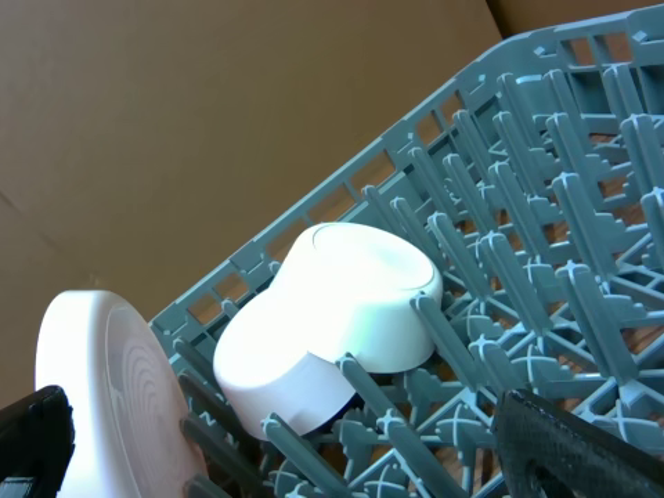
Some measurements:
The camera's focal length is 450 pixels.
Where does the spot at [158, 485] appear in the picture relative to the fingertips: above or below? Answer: Below.
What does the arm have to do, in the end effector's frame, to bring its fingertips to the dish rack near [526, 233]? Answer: Right: 16.8 centimeters, down: 5.0 centimeters and forward: 21.8 centimeters.
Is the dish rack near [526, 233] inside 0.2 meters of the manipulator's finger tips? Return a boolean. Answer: False
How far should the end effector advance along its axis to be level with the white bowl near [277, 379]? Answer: ~14.1 centimeters.
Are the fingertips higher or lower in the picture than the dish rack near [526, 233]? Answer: Lower.
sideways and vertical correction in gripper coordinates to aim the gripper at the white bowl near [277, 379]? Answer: Left: 0.5 centimeters and down: 11.4 centimeters.
